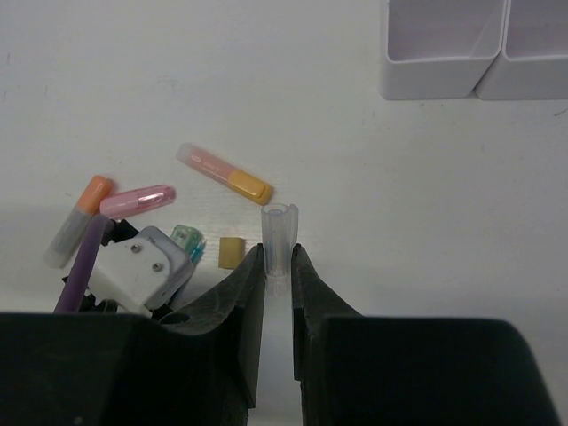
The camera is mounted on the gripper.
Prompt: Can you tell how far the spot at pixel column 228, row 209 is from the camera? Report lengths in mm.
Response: 380 millimetres.

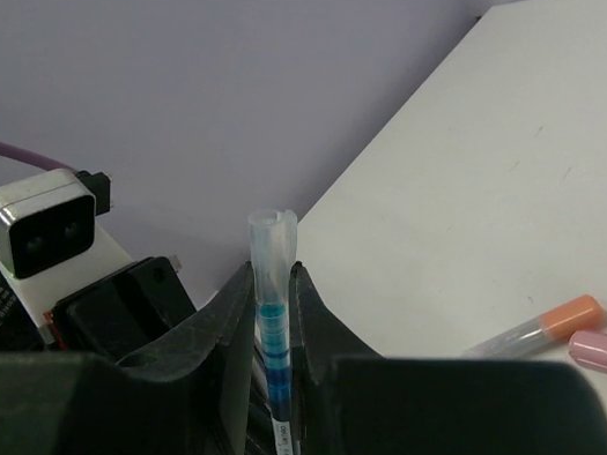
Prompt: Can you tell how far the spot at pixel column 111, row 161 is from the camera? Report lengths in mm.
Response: 677 millimetres.

